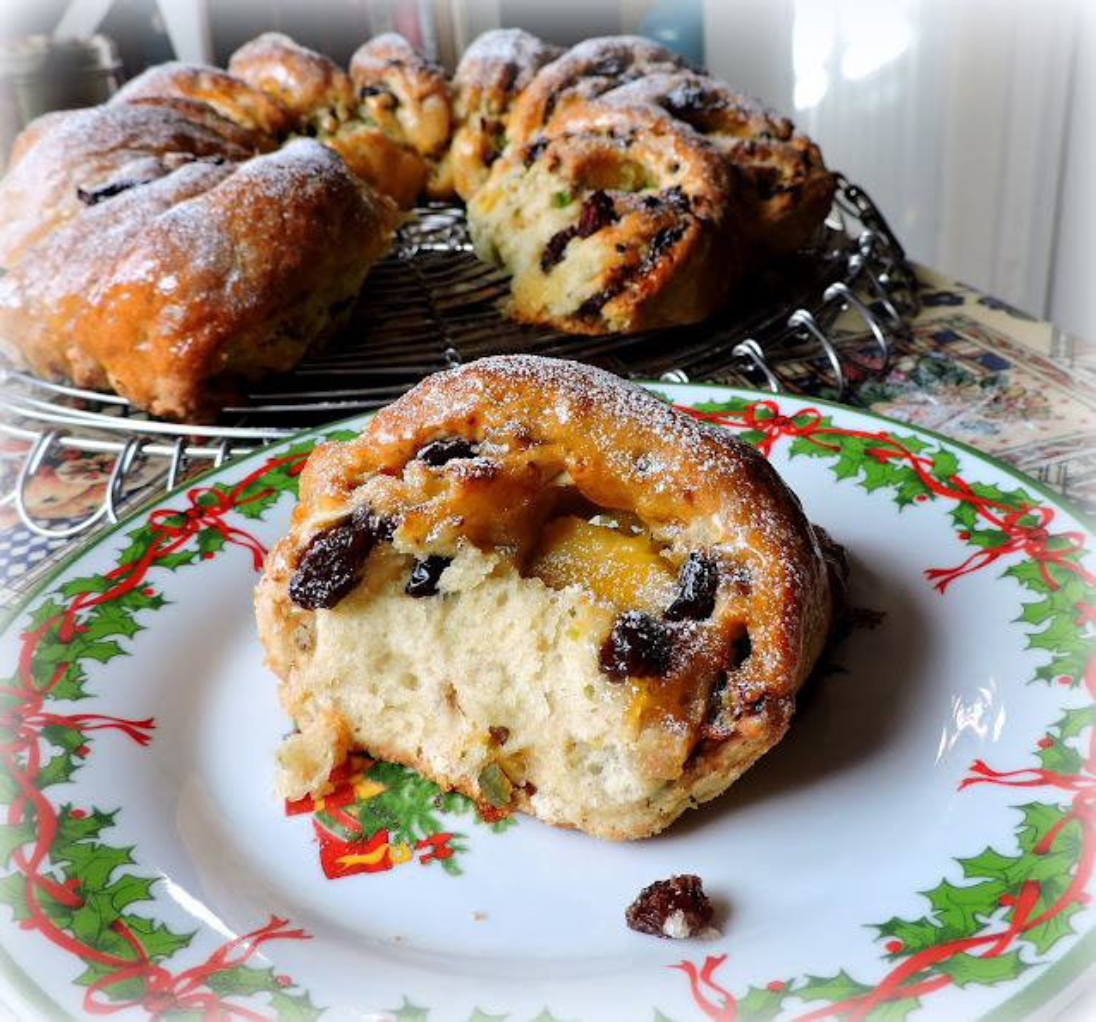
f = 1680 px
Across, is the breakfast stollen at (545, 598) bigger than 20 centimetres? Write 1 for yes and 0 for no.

0

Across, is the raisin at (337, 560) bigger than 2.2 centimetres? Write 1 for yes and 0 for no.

0

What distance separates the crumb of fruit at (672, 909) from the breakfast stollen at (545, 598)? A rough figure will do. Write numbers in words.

Five centimetres

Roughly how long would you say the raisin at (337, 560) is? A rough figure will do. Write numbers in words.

Two centimetres

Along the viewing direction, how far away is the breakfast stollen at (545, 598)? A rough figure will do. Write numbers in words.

Twenty-six centimetres

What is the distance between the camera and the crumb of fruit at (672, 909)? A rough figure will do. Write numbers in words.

Twenty-four centimetres

